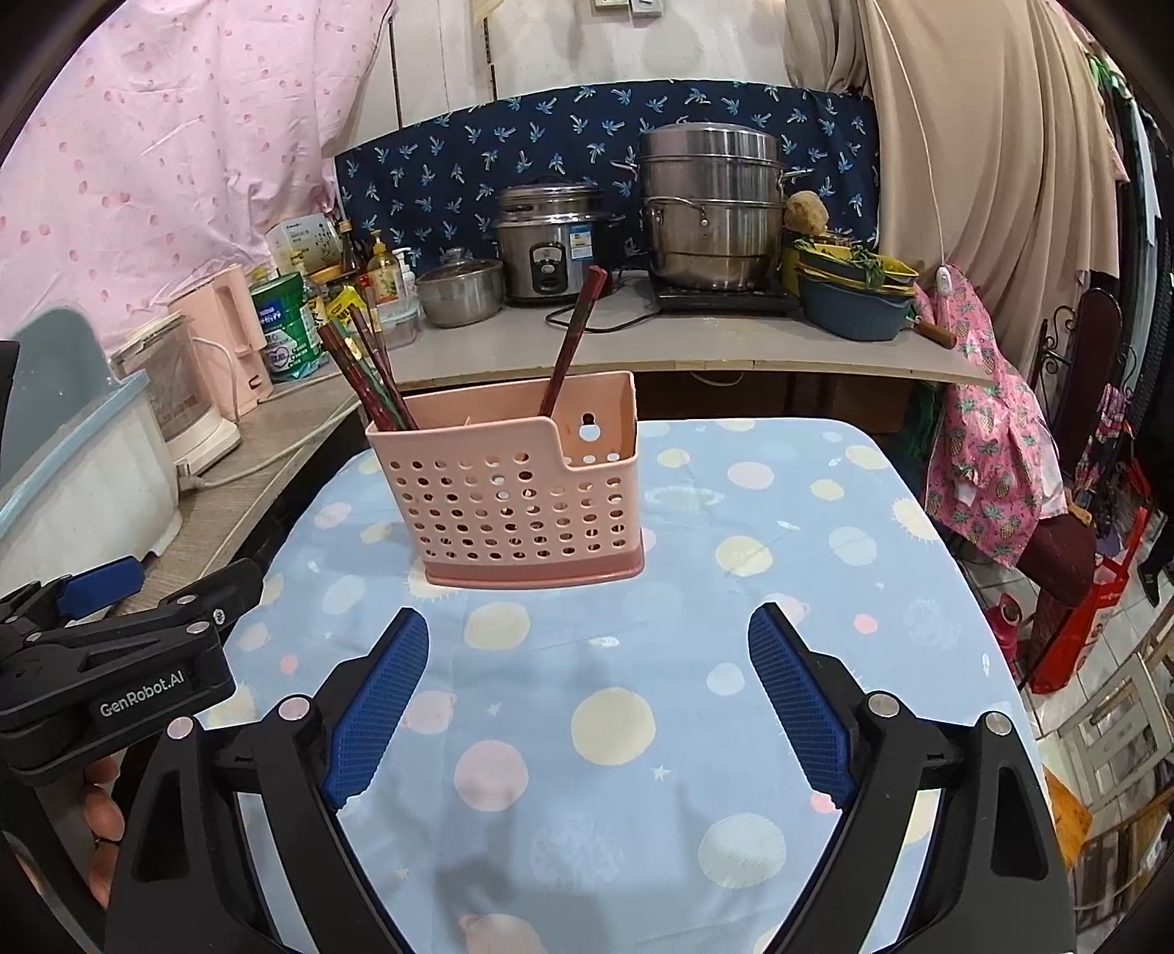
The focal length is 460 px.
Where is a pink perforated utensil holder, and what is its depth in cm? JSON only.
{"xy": [507, 498], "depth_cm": 30.9}
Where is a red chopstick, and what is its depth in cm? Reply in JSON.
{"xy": [569, 339], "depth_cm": 29.8}
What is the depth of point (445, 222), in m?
1.030
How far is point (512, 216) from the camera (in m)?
0.784
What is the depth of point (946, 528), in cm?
78.0
